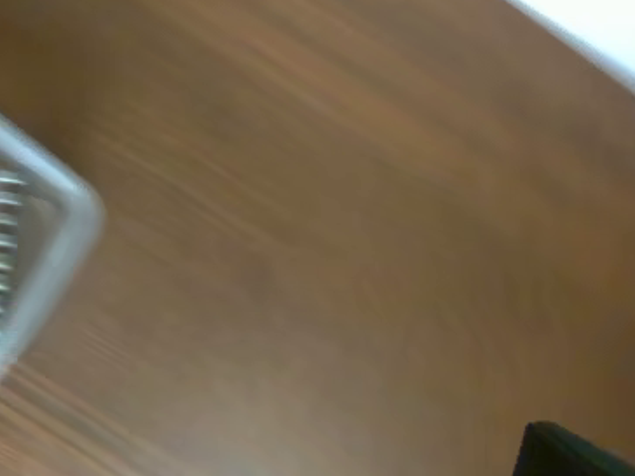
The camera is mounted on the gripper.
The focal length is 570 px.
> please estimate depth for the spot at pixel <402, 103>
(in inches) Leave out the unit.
16.1
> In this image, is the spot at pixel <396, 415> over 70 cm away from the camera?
nope
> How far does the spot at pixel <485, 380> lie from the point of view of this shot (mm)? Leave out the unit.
414
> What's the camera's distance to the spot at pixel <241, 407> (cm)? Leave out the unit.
36.5
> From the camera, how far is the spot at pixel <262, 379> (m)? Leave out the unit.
0.370
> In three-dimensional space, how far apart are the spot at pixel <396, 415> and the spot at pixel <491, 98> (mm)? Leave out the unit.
234
